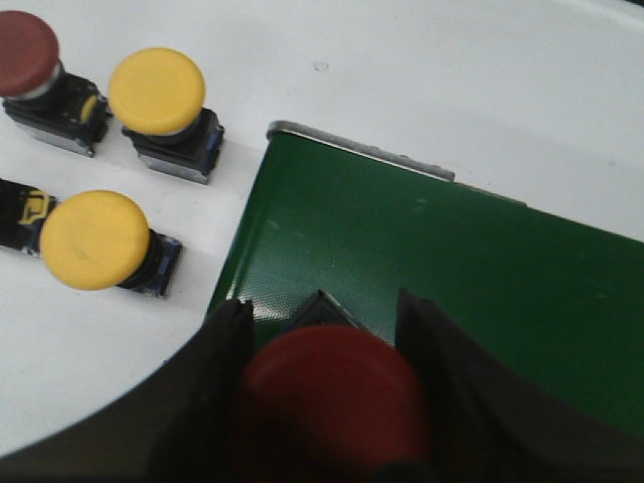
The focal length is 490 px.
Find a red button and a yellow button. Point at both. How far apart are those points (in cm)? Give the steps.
Red button: pixel (27, 40), depth ≈ 19.9 cm
Yellow button: pixel (95, 236), depth ≈ 18.3 cm
Offset across the image ≈ 8.5 cm
Depth offset = 19.9 - 18.3 = 1.6 cm
Straight-line distance = √(offset across the image² + depth offset²) = √(8.5² + 1.6²) = 8.6 cm
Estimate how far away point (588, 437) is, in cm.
6.6
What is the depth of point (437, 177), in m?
0.206
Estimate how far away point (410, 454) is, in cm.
9.2
